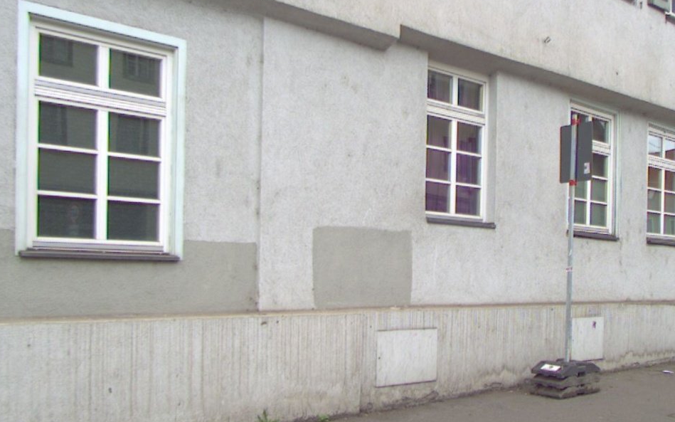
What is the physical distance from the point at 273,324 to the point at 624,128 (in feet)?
20.3

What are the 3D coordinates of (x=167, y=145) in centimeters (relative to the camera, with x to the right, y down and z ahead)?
(-134, -49, 575)

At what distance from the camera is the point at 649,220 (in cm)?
997

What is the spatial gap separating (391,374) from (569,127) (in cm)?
345

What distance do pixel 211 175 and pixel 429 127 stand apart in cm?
292

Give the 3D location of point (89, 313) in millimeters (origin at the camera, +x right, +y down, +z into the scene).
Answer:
(-1806, 727, 5214)

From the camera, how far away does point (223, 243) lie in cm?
589

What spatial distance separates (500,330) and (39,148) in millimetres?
5003

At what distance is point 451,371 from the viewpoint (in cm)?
723

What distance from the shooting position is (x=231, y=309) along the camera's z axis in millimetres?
5874

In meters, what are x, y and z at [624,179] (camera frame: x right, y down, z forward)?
(3.95, -0.41, 9.63)

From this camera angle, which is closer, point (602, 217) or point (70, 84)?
point (70, 84)

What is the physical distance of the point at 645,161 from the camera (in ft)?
32.8

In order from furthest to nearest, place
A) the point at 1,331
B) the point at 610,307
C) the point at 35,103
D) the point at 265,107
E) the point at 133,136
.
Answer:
the point at 610,307
the point at 265,107
the point at 133,136
the point at 35,103
the point at 1,331

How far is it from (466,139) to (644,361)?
164 inches

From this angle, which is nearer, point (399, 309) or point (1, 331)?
point (1, 331)

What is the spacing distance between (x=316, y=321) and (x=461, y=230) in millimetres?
2202

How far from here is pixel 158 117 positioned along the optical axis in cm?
574

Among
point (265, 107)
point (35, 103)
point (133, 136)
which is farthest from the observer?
point (265, 107)

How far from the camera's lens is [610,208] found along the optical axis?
31.4 ft

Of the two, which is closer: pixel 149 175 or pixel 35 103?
pixel 35 103

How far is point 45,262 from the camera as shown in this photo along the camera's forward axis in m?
5.07

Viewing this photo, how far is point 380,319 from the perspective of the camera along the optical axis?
21.9 ft
